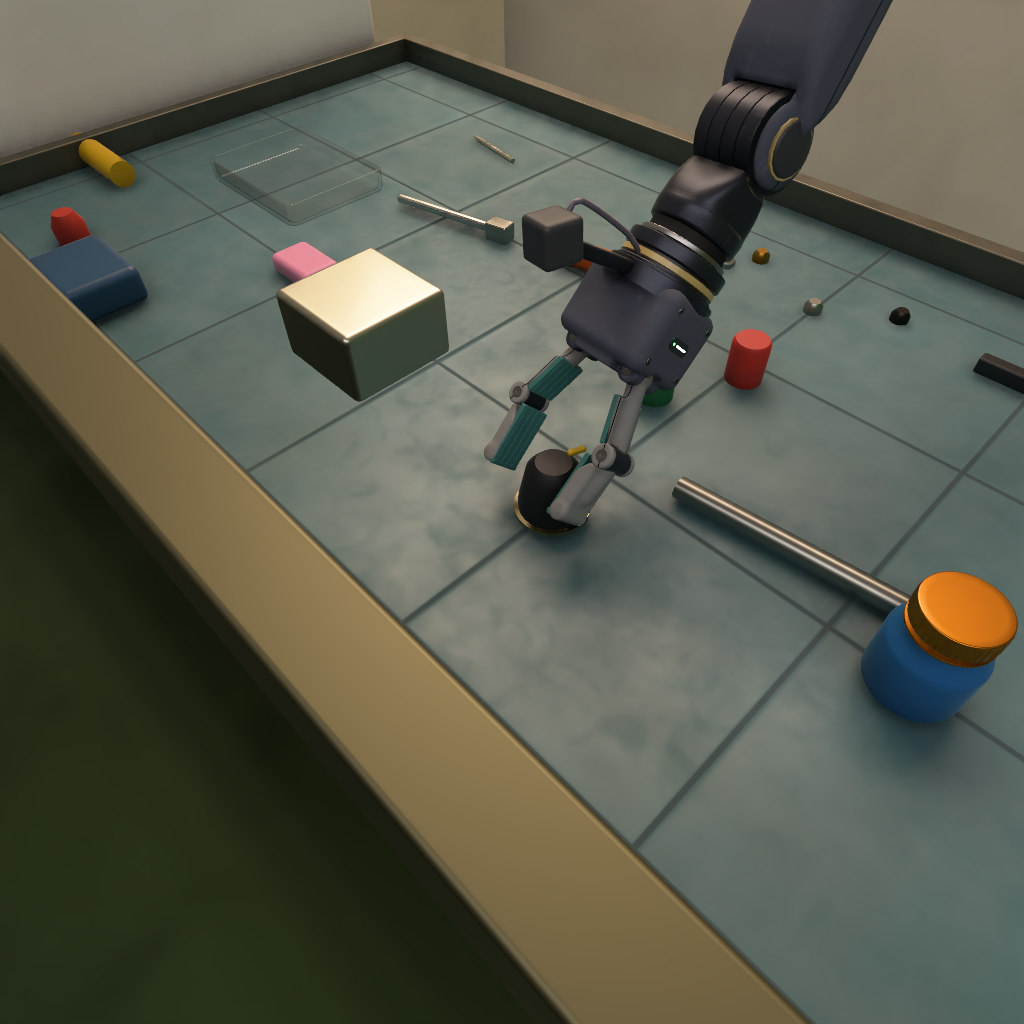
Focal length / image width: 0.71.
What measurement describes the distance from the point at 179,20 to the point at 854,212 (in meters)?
0.80

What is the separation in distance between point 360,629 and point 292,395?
0.48m

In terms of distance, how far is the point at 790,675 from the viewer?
0.42 m

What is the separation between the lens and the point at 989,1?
148.2cm

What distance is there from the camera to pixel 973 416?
1.831 feet

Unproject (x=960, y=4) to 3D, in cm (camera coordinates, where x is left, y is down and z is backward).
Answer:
(-92.1, -104.2, -151.8)

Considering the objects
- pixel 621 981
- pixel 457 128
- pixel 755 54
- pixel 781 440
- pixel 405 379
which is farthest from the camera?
pixel 457 128

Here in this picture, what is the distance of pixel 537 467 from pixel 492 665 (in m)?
0.13

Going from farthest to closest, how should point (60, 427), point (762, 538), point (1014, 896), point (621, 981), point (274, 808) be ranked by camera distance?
point (762, 538) → point (1014, 896) → point (60, 427) → point (274, 808) → point (621, 981)

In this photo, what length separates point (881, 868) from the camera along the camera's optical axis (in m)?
0.35

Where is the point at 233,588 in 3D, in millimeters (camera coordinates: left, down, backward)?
(57, 16, -151)

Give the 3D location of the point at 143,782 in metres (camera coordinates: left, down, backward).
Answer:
(0.081, 0.059, -0.162)

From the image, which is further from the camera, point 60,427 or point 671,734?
point 671,734

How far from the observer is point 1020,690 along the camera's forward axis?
1.347 ft

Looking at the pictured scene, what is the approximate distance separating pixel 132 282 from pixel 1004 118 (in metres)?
1.77

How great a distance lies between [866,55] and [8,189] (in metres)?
1.76

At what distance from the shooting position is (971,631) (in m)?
0.35

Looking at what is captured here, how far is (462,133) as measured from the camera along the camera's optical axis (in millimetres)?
910

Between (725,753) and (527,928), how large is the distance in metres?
0.31

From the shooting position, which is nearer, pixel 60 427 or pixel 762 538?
pixel 60 427

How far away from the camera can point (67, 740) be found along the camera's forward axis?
16.8 cm

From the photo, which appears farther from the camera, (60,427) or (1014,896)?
(1014,896)

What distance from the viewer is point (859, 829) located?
36.3 cm
